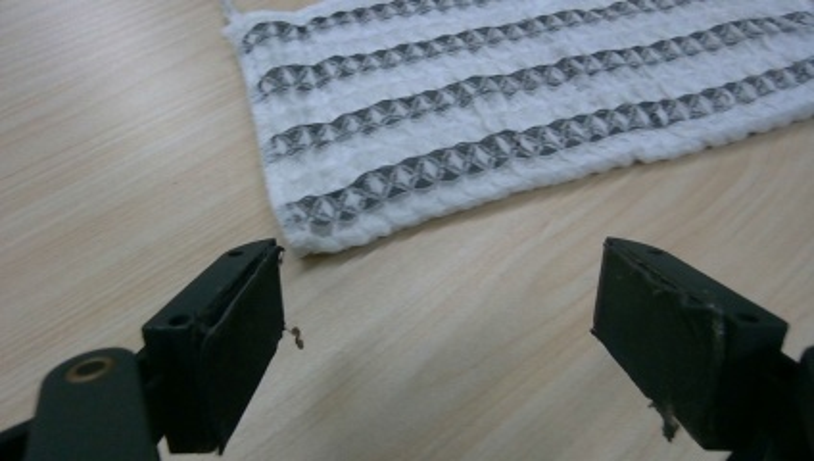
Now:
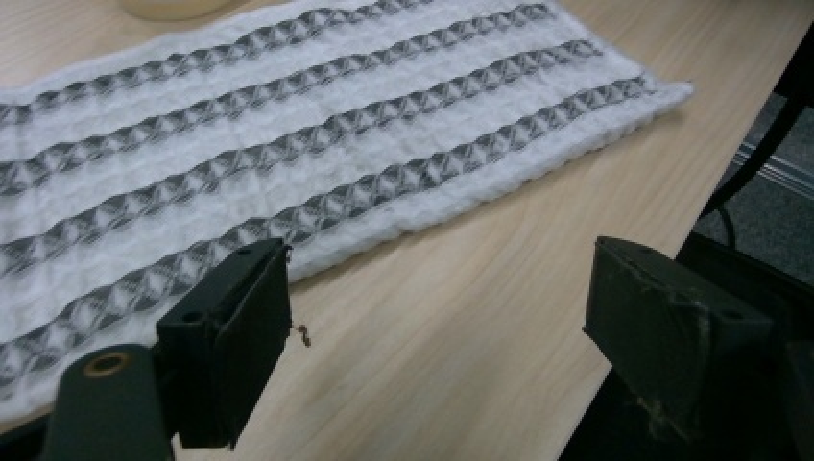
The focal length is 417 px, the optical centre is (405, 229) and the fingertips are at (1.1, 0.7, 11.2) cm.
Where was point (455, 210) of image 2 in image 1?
[686, 148]
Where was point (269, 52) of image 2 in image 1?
[496, 3]
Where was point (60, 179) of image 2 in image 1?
[338, 83]
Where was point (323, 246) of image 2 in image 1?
[570, 160]
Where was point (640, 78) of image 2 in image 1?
out of view
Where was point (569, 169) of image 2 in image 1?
[793, 130]
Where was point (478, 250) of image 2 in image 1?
[704, 188]
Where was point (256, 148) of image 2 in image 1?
[497, 77]
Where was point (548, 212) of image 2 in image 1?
[771, 164]
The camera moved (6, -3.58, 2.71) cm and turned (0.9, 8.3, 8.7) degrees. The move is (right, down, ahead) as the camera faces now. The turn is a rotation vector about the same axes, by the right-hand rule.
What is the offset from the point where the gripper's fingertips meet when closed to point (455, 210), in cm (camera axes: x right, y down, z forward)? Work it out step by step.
Match in image 1: (686, 148)
Lens distortion: small
Corrected for the turn = (686, 148) rotated by (-0.9, -8.3, -8.7) degrees = (592, 127)
Shift in x = 592 - 455 = 137 px
Pixels from centre = 592 - 405 = 187 px
Depth = (focal length · move right - pixels from centre · move ahead) / shift = (417 · 6 - 187 · 2.71) / 137 = (2502 - 506.77) / 137 = 1995.23 / 137 = 14.6 cm
Right of the camera = (x - centre x) · depth / focal length = (455 - 405) · 14.6 / 417 = 1.8 cm
Down from the camera = (y - centre y) · depth / focal length = (210 - 229) · 14.6 / 417 = -0.7 cm
Offset = (right, down, depth) - fingertips = (1.8, -0.7, 14.6) - (1.1, 0.7, 11.2) = (0.7, -1.4, 3.4) cm
Between the fingers? no
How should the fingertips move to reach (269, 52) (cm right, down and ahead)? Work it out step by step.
Match in image 1: (496, 3)
Lens distortion: small
Corrected for the turn = (496, 3) rotated by (-0.9, -8.3, -8.7) degrees = (400, 8)
Shift in x = 400 - 269 = 131 px
Pixels from centre = 400 - 405 = -5 px
Depth = (focal length · move right - pixels from centre · move ahead) / shift = (417 · 6 - (-5) · 2.71) / 131 = (2502 - (-13.55)) / 131 = 2515.55 / 131 = 19.2 cm
Right of the camera = (x - centre x) · depth / focal length = (269 - 405) · 19.2 / 417 = -6.3 cm
Down from the camera = (y - centre y) · depth / focal length = (52 - 229) · 19.2 / 417 = -8.1 cm
Offset = (right, down, depth) - fingertips = (-6.3, -8.1, 19.2) - (1.1, 0.7, 11.2) = (-7.4, -8.8, 8.0) cm
Between the fingers? no
